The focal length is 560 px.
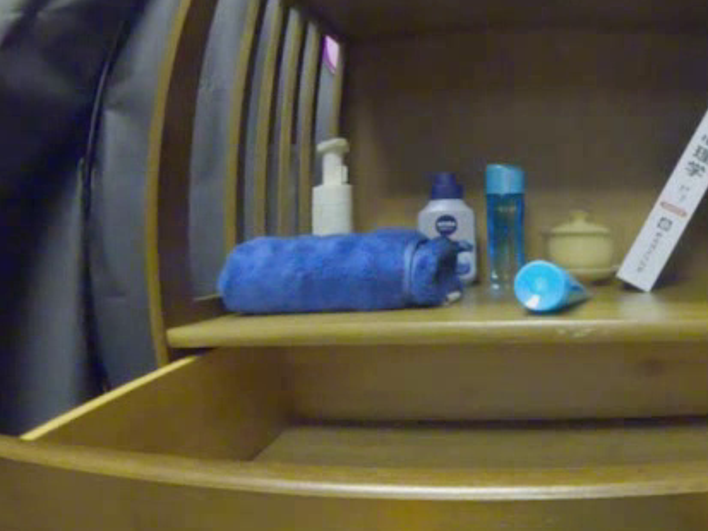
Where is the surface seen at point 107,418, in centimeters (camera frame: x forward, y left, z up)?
(27.5, 14.1, -8.1)

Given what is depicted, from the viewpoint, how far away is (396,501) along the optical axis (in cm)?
13.0

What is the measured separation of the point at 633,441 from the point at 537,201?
1.182 ft

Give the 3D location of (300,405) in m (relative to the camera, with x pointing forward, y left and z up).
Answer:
(0.476, 0.050, -0.133)

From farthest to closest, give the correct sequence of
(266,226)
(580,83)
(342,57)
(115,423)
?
(342,57) > (580,83) > (266,226) > (115,423)

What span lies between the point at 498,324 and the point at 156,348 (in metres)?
0.23

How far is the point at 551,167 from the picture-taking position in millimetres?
613

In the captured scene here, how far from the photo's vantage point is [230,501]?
148 millimetres

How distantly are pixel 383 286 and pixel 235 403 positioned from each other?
0.15 meters

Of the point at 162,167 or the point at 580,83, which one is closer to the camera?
the point at 162,167

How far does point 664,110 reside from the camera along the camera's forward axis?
56.5 centimetres

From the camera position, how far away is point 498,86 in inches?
25.00

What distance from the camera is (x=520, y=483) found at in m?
0.12

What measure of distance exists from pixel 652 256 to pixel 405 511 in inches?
15.15

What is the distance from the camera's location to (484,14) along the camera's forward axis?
59.1cm

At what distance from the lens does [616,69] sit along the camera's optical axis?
58.6 cm

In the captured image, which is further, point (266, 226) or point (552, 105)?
point (552, 105)
